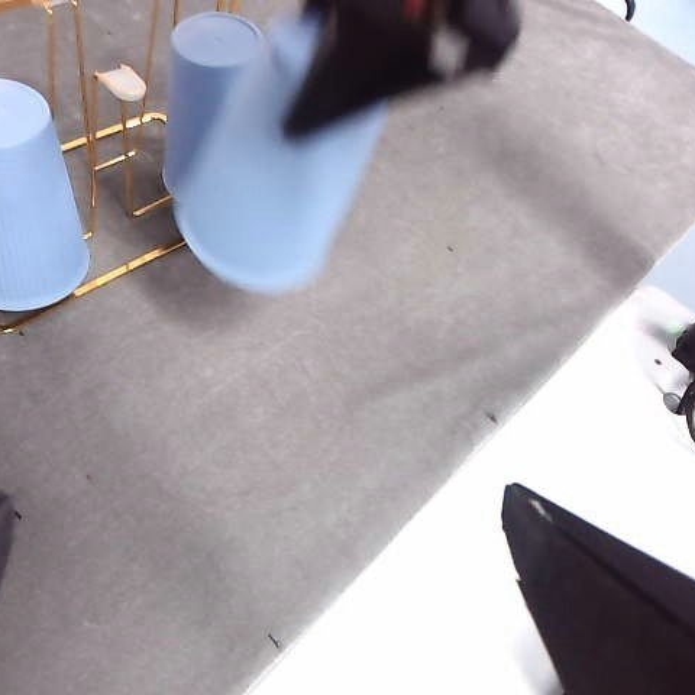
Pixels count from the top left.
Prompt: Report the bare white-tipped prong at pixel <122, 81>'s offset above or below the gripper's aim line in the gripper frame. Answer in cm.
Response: 8.1 centimeters up

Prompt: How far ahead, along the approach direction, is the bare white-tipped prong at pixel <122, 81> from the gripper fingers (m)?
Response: about 0.288 meters

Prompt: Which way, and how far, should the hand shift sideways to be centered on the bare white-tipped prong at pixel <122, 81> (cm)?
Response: 7.7 centimeters to the left

